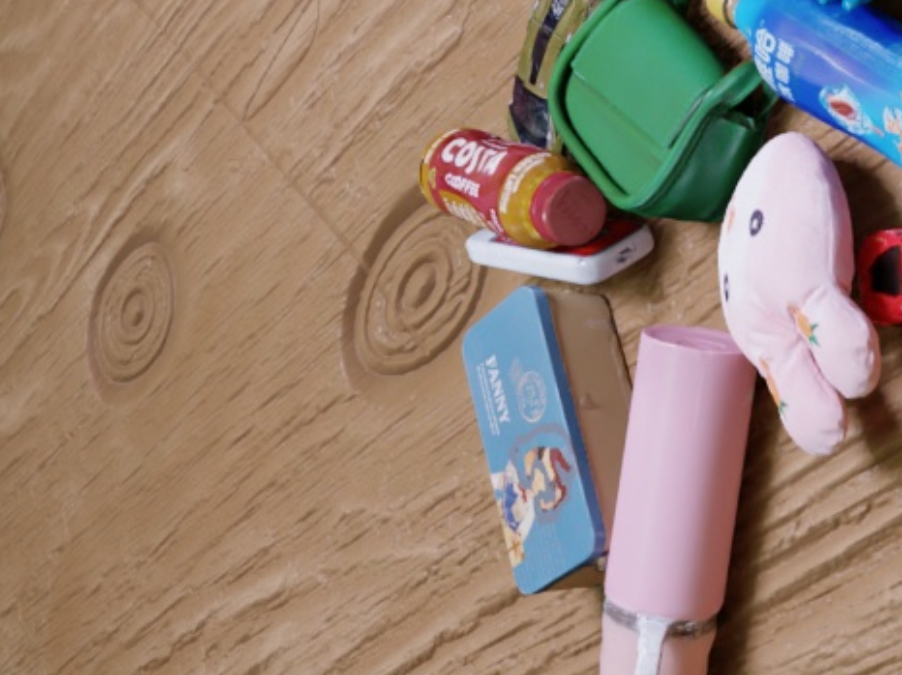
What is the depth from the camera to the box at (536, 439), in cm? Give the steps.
Opposite edges: (524, 285), (593, 585)
True size across the line of sight ≈ 18.2 cm
Size in the image = sqrt((593 - 524)^2 + (585 - 285)^2) = 308 px
Focal length ≈ 1780 px
Depth = focal length * true size / size in the image = 1780 * 18.2 / 308 = 105.2 cm
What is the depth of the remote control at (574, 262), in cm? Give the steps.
Opposite edges: (469, 258), (655, 242)
True size across the line of sight ≈ 11.3 cm
Size in the image = sqrt((655 - 469)^2 + (258 - 242)^2) = 187 px
Depth = focal length * true size / size in the image = 1780 * 11.3 / 187 = 107.6 cm
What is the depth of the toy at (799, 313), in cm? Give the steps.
Opposite edges: (760, 149), (829, 454)
True size across the line of sight ≈ 15.7 cm
Size in the image = sqrt((829 - 760)^2 + (454 - 149)^2) = 313 px
Depth = focal length * true size / size in the image = 1780 * 15.7 / 313 = 89.3 cm
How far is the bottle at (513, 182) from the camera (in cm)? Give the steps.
Opposite edges: (421, 162), (606, 220)
True size across the line of sight ≈ 11.6 cm
Size in the image = sqrt((606 - 421)^2 + (220 - 162)^2) = 194 px
Depth = focal length * true size / size in the image = 1780 * 11.6 / 194 = 106.4 cm
